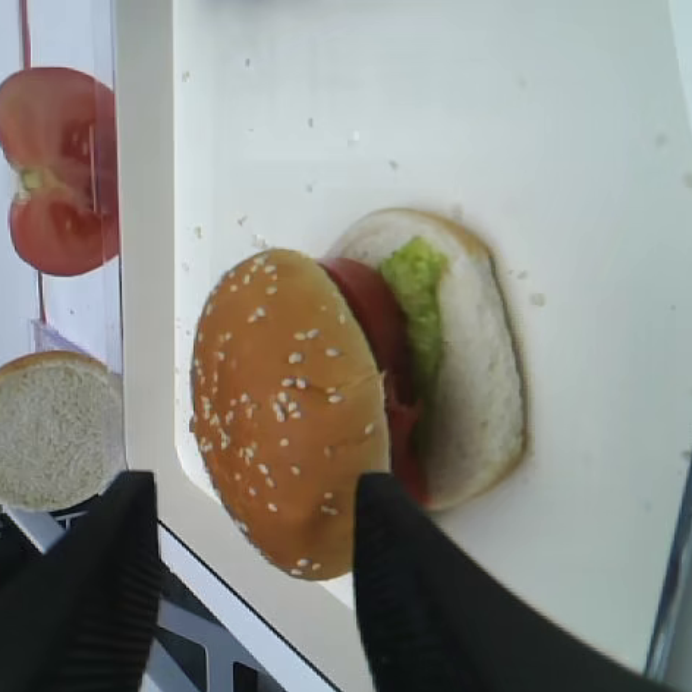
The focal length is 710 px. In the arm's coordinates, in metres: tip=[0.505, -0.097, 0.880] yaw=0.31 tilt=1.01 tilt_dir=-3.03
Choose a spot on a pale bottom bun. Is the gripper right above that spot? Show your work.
Pale bottom bun: pixel (487, 368)
Where the gripper would land: (614, 419)
Error right in the picture ≈ -0.028 m
Error up in the picture ≈ 0.008 m
Picture right, in the arm's axes = (cos(yaw), sin(yaw)) = (cos(0.31), sin(0.31)) = (0.952, 0.305)
Picture up, in the arm's axes = (-sin(yaw), cos(yaw)) = (-0.305, 0.952)
Move = error right × picture right + error up × picture up = -0.028 × (0.952, 0.305) + 0.008 × (-0.305, 0.952) = (-0.029, -0.001) m
New position = tip + move = (0.505, -0.097) + (-0.029, -0.001) = (0.476, -0.098) m
Length of the move = √((-0.029)² + (-0.001)²) = 0.029 m
Lined up (within 0.02 m)? 0.029 ≥ 0.02, so no
